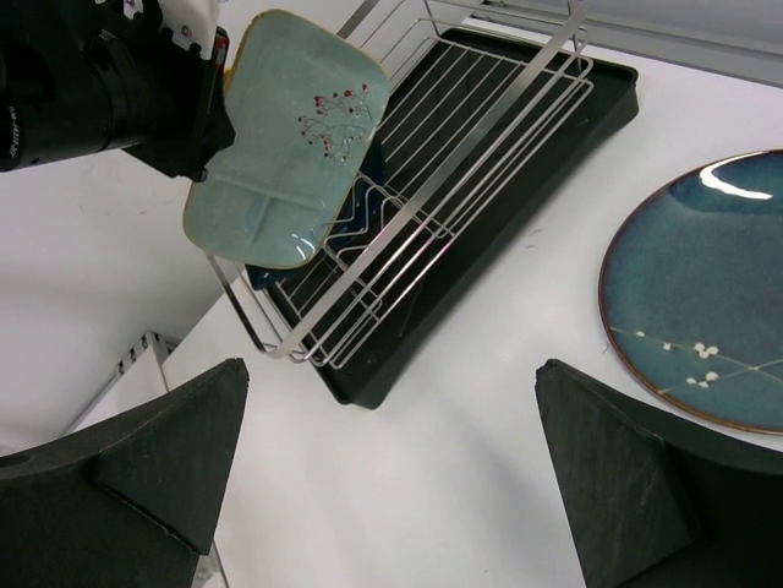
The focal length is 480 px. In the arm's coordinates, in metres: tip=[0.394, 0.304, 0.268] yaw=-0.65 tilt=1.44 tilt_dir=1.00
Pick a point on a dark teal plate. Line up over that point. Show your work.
Dark teal plate: pixel (704, 306)
Where the gripper would land: (595, 499)
Gap right in the image ≈ 0.109 m
Gap up in the image ≈ 0.122 m
Image right, in the arm's axes = (cos(yaw), sin(yaw)) = (cos(-0.65), sin(-0.65)) = (0.796, -0.605)
Image up, in the arm's axes = (-sin(yaw), cos(yaw)) = (0.605, 0.796)
Move = gap right × image right + gap up × image up = 0.109 × (0.796, -0.605) + 0.122 × (0.605, 0.796) = (0.161, 0.031) m
New position = tip + move = (0.394, 0.304) + (0.161, 0.031) = (0.555, 0.335) m
Distance to move = √(0.161² + 0.031²) = 0.164 m
Lined up before moving (within 0.02 m)? 0.164 ≥ 0.02, so no
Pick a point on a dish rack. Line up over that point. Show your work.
Dish rack: pixel (428, 184)
Where the gripper would land: (595, 499)
Gap right in the image ≈ -0.049 m
Gap up in the image ≈ 0.219 m
Image right, in the arm's axes = (cos(yaw), sin(yaw)) = (cos(-0.65), sin(-0.65)) = (0.796, -0.605)
Image up, in the arm's axes = (-sin(yaw), cos(yaw)) = (0.605, 0.796)
Move = gap right × image right + gap up × image up = -0.049 × (0.796, -0.605) + 0.219 × (0.605, 0.796) = (0.093, 0.204) m
New position = tip + move = (0.394, 0.304) + (0.093, 0.204) = (0.487, 0.508) m
Distance to move = √(0.093² + 0.204²) = 0.224 m
Lined up before moving (within 0.02 m)? 0.224 ≥ 0.02, so no
